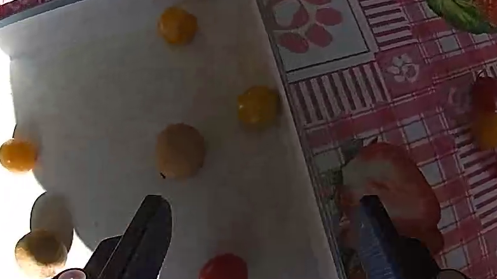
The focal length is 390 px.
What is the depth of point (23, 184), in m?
0.190
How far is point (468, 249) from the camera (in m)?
0.190
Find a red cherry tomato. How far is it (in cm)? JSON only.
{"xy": [224, 274], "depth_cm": 16.6}
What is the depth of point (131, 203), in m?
0.190
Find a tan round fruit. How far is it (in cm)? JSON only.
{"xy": [178, 145], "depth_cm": 17.9}
